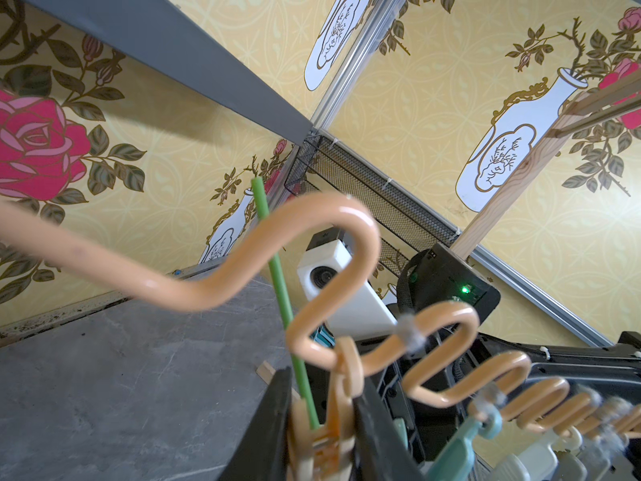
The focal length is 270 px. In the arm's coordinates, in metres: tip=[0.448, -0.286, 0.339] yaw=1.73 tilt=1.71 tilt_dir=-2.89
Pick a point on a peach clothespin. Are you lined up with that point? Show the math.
Peach clothespin: at (331, 433)
Spot straight below the gripper: below the picture
Gap right in the picture ≈ 0.003 m
Gap up in the picture ≈ -0.018 m (measured parallel to the ground, though from here the point appears above the landing spot)
Picture right, in the arm's axes = (cos(yaw), sin(yaw)) = (cos(1.73), sin(1.73)) = (-0.159, 0.987)
Picture up, in the arm's axes = (-sin(yaw), cos(yaw)) = (-0.987, -0.159)
Move = gap right × picture right + gap up × picture up = 0.003 × (-0.159, 0.987) + (-0.018) × (-0.987, -0.159) = (0.017, 0.006) m
New position = tip + move = (0.448, -0.286) + (0.017, 0.006) = (0.465, -0.280) m
Length of the move = √(0.017² + 0.006²) = 0.018 m
Lined up (within 0.02 m)? 0.018 < 0.02, so yes
